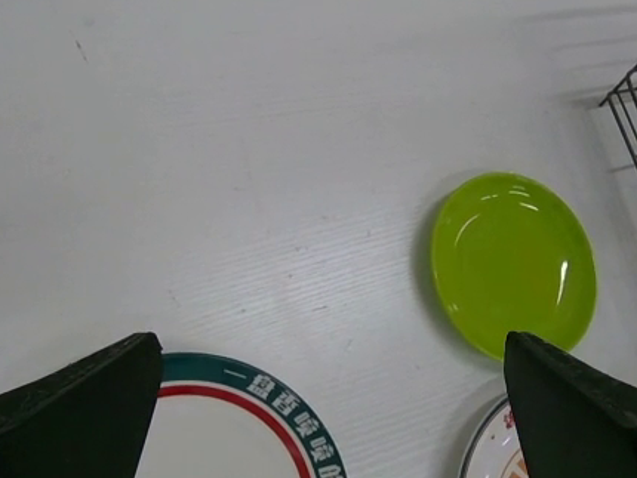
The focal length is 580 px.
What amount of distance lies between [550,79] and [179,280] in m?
0.373

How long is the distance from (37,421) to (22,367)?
26.6 centimetres

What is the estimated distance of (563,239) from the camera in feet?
1.506

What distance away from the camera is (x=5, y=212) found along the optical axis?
0.349 m

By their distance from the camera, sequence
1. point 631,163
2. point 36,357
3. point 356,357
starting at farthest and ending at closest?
1. point 631,163
2. point 356,357
3. point 36,357

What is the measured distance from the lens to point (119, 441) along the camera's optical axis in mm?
125

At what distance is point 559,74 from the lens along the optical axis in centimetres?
52.5

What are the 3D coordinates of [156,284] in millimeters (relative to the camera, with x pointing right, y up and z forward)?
(-100, -29, 363)

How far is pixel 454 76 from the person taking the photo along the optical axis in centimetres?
48.5

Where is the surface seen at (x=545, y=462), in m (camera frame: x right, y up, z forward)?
(0.047, -0.046, 0.114)

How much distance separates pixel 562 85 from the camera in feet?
1.716

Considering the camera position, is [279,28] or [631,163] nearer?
[279,28]

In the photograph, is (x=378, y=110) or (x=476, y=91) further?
(x=476, y=91)

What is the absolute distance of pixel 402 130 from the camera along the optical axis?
17.82 inches

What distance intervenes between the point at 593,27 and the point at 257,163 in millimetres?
375

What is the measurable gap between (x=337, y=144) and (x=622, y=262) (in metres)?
0.270

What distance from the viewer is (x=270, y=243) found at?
1.290ft

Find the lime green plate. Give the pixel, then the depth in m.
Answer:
(513,262), 0.443 m
